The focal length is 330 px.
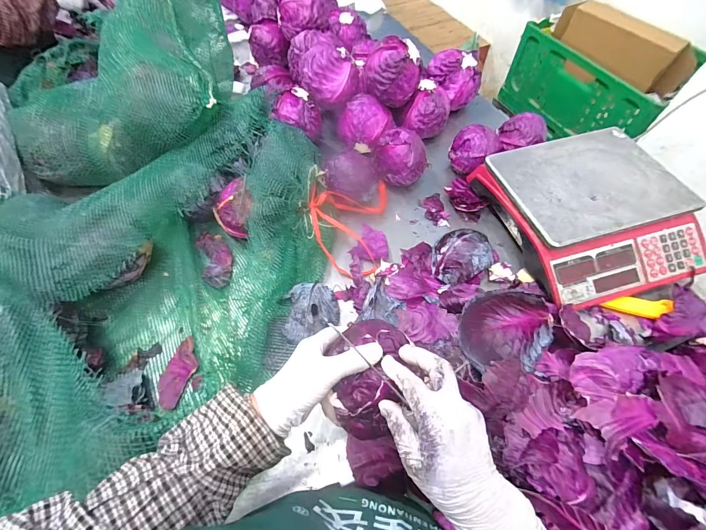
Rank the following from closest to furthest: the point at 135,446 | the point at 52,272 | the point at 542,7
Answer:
1. the point at 135,446
2. the point at 52,272
3. the point at 542,7

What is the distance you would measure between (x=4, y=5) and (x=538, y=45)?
1.619 meters

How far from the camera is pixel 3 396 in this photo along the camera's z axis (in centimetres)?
38.1

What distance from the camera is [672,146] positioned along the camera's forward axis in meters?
0.925

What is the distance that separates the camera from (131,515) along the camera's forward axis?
244 mm

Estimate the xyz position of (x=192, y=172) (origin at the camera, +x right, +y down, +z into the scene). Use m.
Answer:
(-0.287, -0.166, 0.589)

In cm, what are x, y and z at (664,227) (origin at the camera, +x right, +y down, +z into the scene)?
(53.4, -6.4, 56.3)

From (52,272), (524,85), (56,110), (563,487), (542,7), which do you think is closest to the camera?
(563,487)

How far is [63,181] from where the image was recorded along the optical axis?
674 mm

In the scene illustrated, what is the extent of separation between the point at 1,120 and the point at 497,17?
2239mm

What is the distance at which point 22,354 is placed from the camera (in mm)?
393

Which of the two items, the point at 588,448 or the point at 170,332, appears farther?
the point at 170,332

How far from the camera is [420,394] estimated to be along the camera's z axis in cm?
26.8

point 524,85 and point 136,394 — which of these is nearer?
point 136,394

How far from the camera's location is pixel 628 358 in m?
0.422

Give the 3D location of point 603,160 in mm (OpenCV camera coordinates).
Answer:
(471, -196, 618)

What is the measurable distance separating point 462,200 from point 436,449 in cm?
52.7

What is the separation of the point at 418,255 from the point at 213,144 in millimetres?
435

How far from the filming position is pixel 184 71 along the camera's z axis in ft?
1.919

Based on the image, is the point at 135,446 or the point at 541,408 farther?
the point at 541,408

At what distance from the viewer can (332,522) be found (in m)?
0.247

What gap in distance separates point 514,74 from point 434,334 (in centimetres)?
133.5
